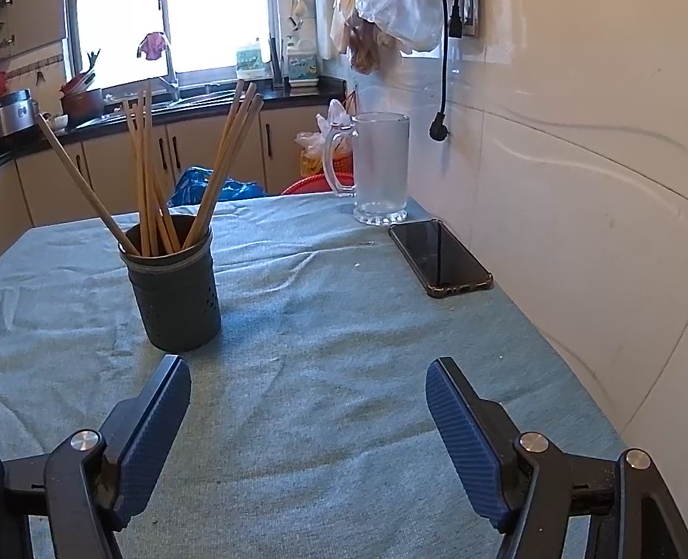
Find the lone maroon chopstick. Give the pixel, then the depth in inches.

I don't see a lone maroon chopstick.

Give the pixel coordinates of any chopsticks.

(152,174)

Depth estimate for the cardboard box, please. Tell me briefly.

This image doesn't seem to have a cardboard box in it.

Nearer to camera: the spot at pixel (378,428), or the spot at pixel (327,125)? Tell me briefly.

Going with the spot at pixel (378,428).

